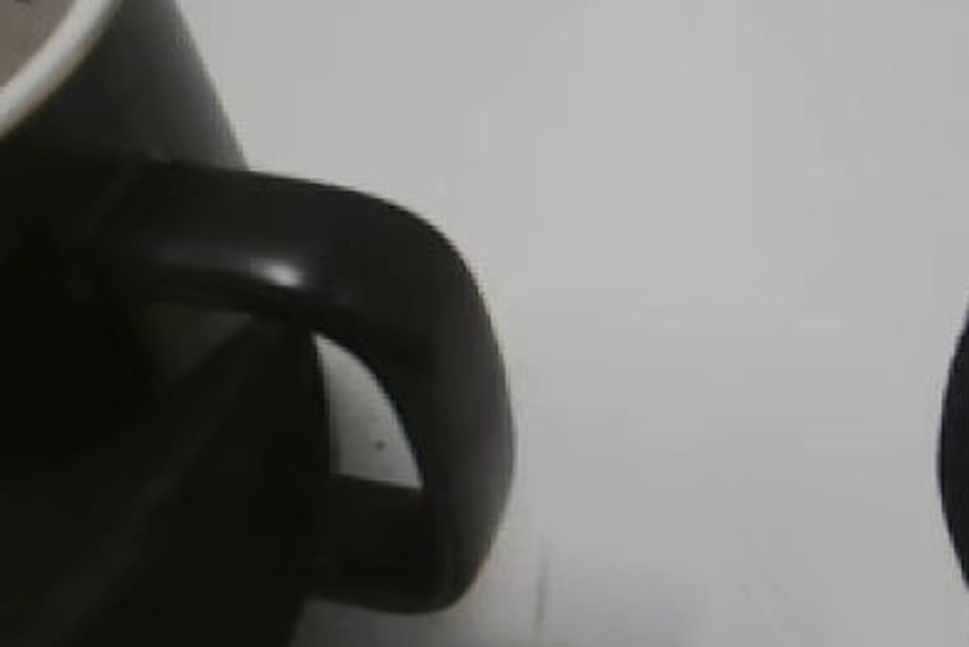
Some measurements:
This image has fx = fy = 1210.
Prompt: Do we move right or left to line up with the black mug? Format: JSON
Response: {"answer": "left"}

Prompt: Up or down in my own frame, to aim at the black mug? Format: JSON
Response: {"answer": "up"}

